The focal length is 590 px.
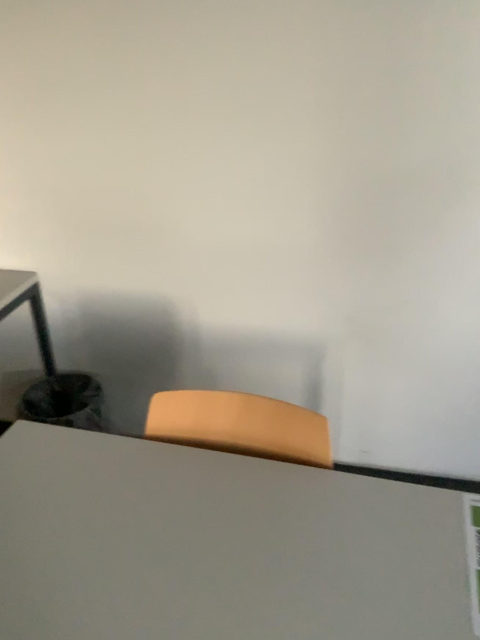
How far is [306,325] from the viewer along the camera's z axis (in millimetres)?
2021

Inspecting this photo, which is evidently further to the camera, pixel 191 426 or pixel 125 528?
pixel 191 426

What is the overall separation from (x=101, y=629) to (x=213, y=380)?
1357 mm

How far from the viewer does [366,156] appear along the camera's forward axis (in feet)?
5.63

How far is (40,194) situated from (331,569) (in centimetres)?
159

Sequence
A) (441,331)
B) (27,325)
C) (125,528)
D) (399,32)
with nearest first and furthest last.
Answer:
(125,528) → (399,32) → (441,331) → (27,325)

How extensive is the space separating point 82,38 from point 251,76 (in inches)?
20.8

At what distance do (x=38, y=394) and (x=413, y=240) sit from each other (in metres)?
1.56

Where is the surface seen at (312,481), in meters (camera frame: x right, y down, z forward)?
(0.14, 0.32, 1.15)

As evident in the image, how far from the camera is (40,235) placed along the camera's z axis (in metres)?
2.09

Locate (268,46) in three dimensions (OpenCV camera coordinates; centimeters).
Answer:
(8, -77, 164)

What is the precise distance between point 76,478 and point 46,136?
1.22 m

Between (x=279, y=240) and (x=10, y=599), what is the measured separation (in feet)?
4.23

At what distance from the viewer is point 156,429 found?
1317mm

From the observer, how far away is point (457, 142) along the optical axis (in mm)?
1645

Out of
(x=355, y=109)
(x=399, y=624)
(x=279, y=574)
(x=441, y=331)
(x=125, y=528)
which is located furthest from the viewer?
(x=441, y=331)

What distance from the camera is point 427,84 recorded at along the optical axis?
5.23ft

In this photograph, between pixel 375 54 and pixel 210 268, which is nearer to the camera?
pixel 375 54

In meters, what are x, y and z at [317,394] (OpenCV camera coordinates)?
(0.28, 0.27, 2.13)

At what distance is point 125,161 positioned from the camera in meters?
1.89

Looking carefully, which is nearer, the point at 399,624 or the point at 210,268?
the point at 399,624

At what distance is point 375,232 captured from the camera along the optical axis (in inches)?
71.6

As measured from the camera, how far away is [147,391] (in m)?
2.29
